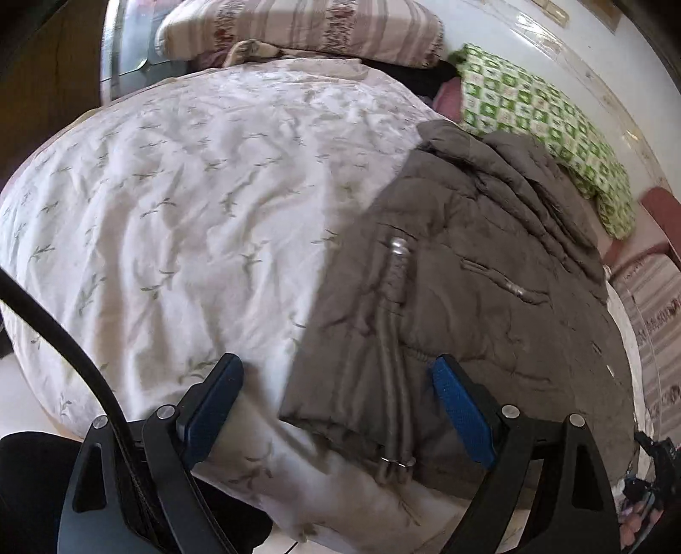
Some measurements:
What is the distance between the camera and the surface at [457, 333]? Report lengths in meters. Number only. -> 0.128
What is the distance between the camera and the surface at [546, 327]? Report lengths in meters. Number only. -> 0.177
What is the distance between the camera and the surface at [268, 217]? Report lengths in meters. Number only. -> 0.162
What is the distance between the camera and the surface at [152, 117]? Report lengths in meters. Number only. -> 0.199
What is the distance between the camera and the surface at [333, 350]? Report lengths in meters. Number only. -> 0.105
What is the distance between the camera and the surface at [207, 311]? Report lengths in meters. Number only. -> 0.115
